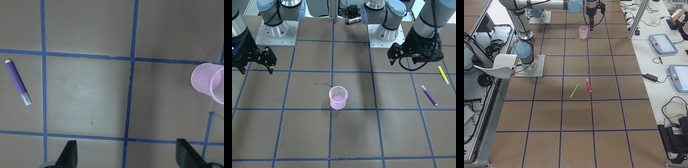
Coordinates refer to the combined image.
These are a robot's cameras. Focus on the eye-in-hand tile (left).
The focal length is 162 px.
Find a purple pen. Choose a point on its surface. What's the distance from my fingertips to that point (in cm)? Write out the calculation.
Where the fingertips would meet: at (125, 142), depth ~ 16.0 cm
Purple pen: at (18, 82), depth ~ 44.4 cm
Forward = object depth - fingertip depth = 44.4 - 16.0 = 28.4 cm
Right of the fingertips ~ -27.2 cm
Down from the fingertips ~ -6.3 cm
Distance = sqrt(forward**2 + right**2 + down**2) = sqrt(28.4**2 + (-27.2)**2 + (-6.3)**2) = 39.8 cm
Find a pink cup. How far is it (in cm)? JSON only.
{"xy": [210, 82], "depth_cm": 35.4}
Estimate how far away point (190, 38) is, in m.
0.429
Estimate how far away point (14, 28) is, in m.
0.426
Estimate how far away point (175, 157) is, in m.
0.497
